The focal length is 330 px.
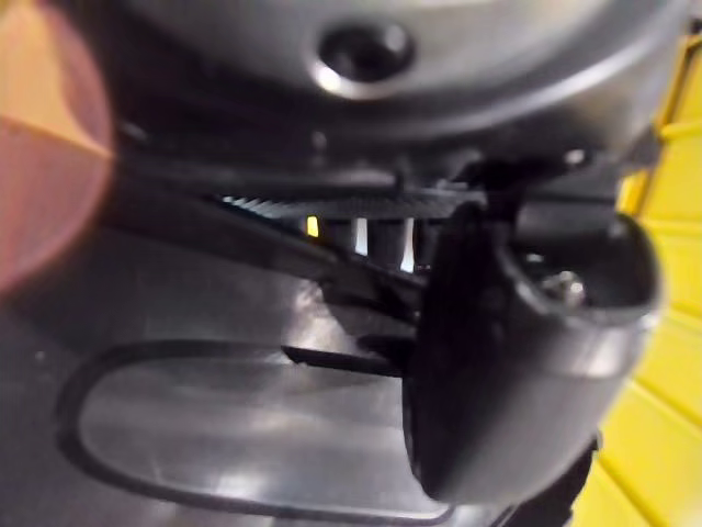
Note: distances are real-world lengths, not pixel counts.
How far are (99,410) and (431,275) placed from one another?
9.3 centimetres

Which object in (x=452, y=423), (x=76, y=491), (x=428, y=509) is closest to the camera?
(x=452, y=423)

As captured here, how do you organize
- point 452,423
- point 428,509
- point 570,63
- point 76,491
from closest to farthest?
point 570,63
point 452,423
point 76,491
point 428,509

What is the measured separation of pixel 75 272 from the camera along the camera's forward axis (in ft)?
0.235

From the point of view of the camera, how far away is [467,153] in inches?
1.97

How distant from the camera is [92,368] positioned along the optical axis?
0.083 meters

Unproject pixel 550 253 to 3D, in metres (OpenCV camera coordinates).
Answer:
(0.030, -0.004, 0.053)

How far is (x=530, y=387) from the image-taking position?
1.94 inches

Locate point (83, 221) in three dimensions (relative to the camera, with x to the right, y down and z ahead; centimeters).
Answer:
(-5.6, -1.2, 6.5)

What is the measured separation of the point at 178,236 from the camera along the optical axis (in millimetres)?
73

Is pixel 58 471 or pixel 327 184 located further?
pixel 58 471

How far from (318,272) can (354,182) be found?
34mm

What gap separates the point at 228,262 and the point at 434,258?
0.050 metres

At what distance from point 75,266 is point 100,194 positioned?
21mm

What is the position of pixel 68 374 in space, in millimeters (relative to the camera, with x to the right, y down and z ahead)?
(-74, 23, 81)

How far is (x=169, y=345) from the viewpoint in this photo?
0.087 metres

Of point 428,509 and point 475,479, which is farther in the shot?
point 428,509

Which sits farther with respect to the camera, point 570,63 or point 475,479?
point 475,479

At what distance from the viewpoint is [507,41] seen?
0.132 ft

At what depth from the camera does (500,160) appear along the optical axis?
0.051 meters

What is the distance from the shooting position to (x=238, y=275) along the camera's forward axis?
0.083 metres

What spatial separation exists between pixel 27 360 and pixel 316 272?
2.74 inches

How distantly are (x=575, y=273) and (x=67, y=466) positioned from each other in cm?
12.4
